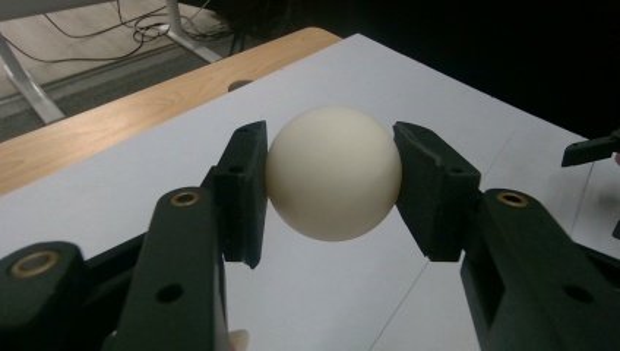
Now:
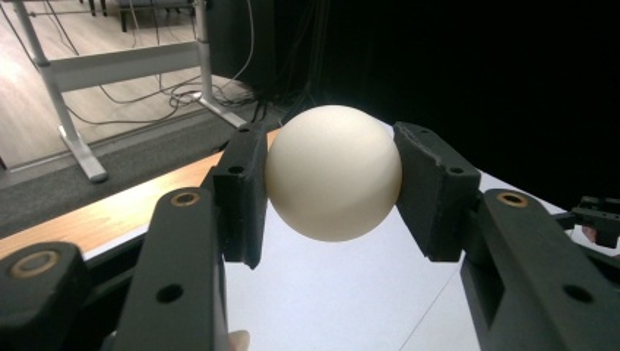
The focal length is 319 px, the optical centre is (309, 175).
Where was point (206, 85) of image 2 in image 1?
[174, 16]
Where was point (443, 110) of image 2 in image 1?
[439, 35]
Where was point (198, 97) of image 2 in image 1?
[165, 30]
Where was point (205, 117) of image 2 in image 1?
[175, 53]
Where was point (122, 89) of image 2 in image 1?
[75, 22]
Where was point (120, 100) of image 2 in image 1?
[75, 34]
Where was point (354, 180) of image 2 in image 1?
moved
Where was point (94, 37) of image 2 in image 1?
out of view
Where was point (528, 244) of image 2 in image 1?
on the gripper
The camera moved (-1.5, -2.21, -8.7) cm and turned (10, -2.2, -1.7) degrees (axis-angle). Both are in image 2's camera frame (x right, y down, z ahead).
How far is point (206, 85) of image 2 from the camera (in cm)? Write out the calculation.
In image 1: (174, 16)
Lens distortion: small
Corrected for the turn = (174, 16) rotated by (-10, 2.2, 1.7) degrees = (200, 79)
Disparity in x = 200 - 206 = -6 px, too small to triangulate
Depth ≈ 198.0 cm
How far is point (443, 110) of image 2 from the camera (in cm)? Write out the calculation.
In image 1: (439, 35)
Lens distortion: small
Corrected for the turn = (439, 35) rotated by (-10, 2.2, 1.7) degrees = (449, 99)
Disparity in y = 99 - 110 = -11 px
Pixels from centre = 99 - 175 = -76 px
Depth = (focal length * move down - pixels from centre * move ahead) / disparity = (319 * (-2.21) - (-76) * (-8.7)) / (-11) = (-704.99 - 661.2) / (-11) = -1366.19 / (-11) = 124.2 cm
